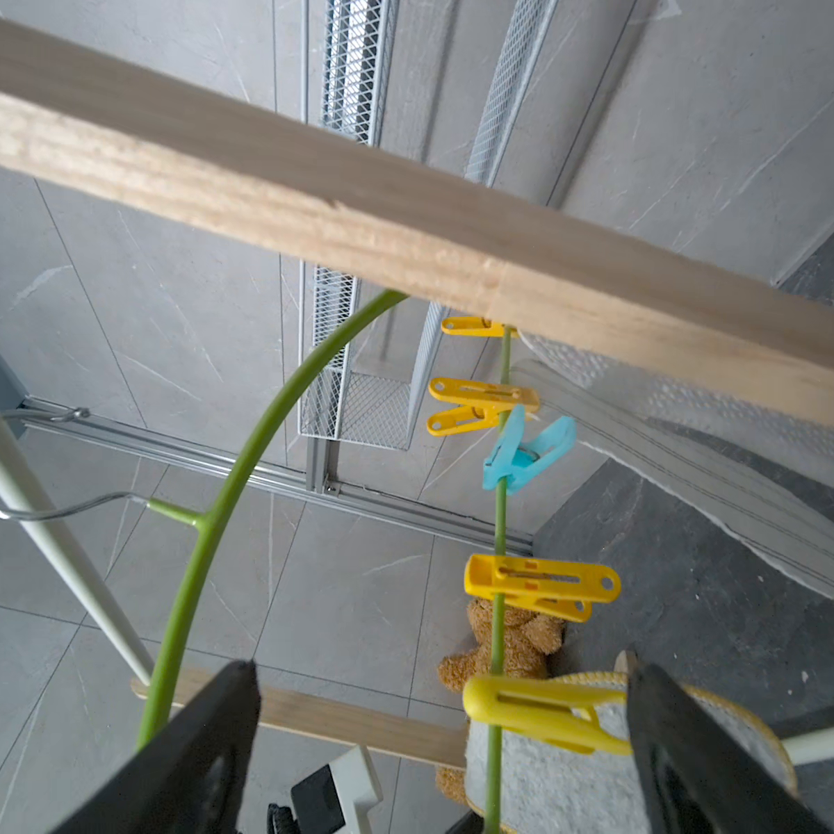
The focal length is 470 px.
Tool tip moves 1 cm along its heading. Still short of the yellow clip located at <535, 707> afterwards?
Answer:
yes
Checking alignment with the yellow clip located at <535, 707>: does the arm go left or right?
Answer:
Right.
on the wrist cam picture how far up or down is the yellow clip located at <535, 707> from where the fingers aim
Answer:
Jog 4.4 cm down.
